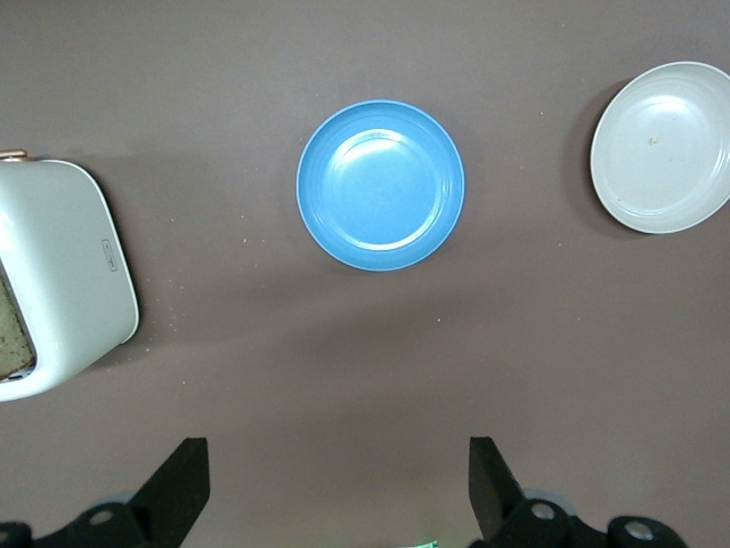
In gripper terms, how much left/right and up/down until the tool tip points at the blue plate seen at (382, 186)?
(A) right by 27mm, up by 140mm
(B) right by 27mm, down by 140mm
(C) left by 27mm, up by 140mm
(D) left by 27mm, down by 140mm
A
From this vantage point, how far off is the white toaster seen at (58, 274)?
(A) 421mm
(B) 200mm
A
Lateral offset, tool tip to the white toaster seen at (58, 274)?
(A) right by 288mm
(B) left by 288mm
B
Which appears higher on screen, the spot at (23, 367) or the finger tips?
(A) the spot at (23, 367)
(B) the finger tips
A
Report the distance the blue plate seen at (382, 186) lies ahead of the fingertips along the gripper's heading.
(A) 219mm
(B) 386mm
B
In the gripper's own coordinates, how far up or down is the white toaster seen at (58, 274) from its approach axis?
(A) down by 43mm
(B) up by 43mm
B
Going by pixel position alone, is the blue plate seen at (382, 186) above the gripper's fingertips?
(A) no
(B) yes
B
